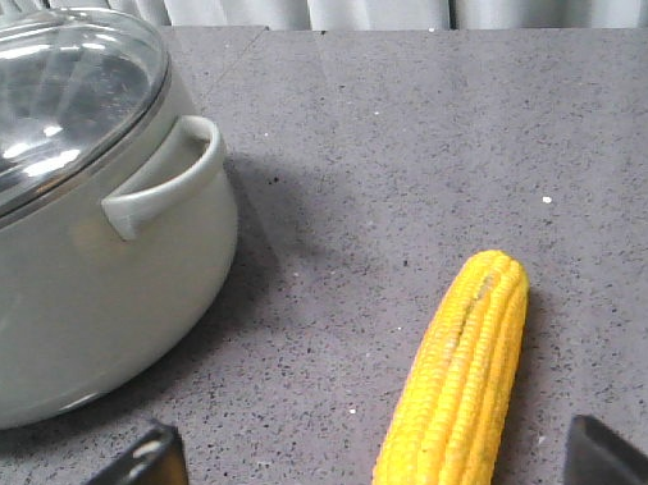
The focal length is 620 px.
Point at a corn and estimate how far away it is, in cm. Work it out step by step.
Pixel: (459, 390)
Endpoints: (408, 376), (507, 412)
Size in pixels = √((507 − 408)² + (412 − 376)²) = 105 px
True size ≈ 4.8 cm
Distance = focal length × true size / size in pixels = 620 × 4.8 / 105 = 28.3 cm
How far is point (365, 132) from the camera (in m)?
0.521
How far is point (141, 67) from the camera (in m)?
0.348
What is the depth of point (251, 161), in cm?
51.7
